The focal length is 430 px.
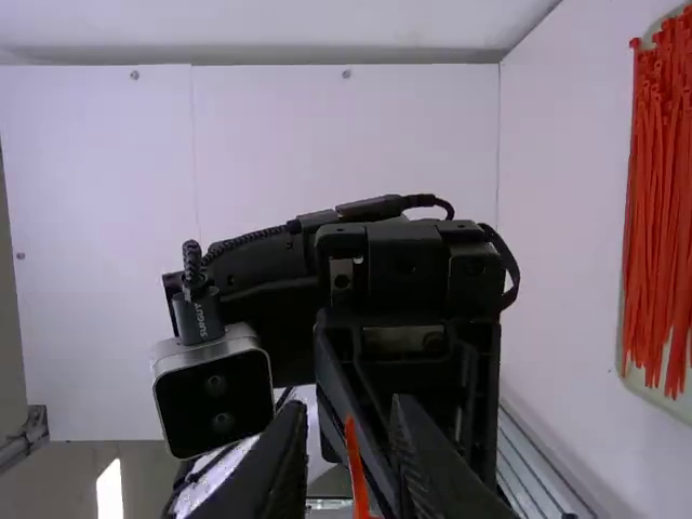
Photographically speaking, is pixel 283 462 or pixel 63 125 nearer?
pixel 283 462

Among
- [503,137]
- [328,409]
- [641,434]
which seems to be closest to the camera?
[328,409]

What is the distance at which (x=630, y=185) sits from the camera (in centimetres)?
44.1

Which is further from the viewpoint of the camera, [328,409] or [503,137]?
[503,137]

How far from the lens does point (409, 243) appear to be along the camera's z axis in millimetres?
151

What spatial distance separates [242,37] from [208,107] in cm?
14.8

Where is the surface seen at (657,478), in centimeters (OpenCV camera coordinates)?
(31.0, 21.4, 42.0)

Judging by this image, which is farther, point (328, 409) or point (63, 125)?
point (63, 125)

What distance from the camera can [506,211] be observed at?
80.2 centimetres

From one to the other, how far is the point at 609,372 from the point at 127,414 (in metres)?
0.879

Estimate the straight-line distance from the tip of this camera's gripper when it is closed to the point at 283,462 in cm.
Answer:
3.0

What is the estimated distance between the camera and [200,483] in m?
0.347

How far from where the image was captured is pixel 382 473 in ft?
0.372

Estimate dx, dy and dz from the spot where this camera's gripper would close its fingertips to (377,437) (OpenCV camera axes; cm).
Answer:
(0.8, 1.5, 2.7)

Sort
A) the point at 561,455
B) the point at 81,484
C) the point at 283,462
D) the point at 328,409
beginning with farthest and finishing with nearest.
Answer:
the point at 81,484 > the point at 561,455 > the point at 328,409 > the point at 283,462

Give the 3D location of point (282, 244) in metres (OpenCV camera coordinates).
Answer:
(-0.030, -0.009, 0.199)

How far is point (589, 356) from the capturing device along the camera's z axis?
534 mm

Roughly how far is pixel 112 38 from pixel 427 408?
0.889 m

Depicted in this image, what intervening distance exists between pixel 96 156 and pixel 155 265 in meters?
0.241

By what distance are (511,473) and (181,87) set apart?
912mm

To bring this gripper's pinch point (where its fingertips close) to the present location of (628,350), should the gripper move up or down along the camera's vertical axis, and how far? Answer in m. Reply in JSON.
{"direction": "down", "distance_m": 0.058}

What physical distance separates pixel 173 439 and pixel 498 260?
13.5cm

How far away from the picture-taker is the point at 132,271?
33.42 inches

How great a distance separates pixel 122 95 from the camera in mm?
819

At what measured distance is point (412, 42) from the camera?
2.554 ft

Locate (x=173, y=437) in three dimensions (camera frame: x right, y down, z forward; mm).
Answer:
(-65, 65, 157)

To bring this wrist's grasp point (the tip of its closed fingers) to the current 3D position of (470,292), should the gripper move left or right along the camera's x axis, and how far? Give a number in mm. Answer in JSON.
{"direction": "right", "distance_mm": 43}
